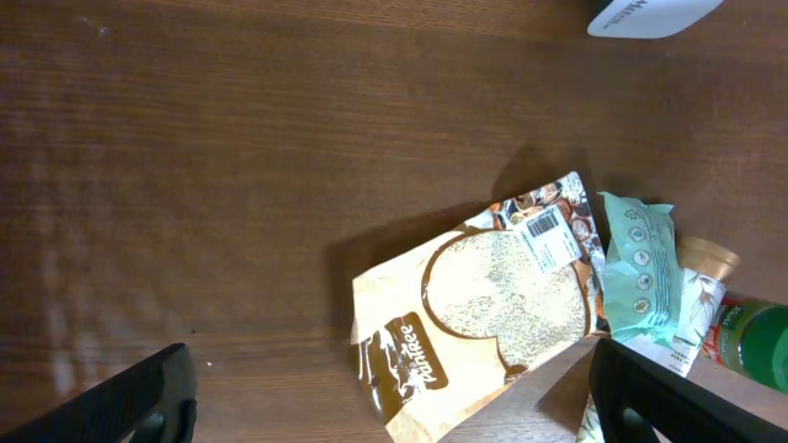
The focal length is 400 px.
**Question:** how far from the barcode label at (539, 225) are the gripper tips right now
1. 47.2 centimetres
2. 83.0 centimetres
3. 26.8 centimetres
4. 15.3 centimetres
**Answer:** 3

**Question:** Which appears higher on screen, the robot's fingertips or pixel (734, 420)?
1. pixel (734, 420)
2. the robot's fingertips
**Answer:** 2

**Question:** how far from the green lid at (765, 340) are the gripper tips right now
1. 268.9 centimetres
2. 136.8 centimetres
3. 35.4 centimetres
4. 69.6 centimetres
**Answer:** 3

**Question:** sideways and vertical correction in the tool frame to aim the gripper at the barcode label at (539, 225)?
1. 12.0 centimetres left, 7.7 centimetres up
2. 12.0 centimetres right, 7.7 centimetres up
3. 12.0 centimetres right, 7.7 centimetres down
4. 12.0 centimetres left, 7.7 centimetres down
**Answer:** 3

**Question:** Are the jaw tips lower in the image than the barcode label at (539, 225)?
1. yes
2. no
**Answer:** 1

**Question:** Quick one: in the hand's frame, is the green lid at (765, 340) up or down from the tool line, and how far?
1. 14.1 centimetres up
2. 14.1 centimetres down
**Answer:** 2

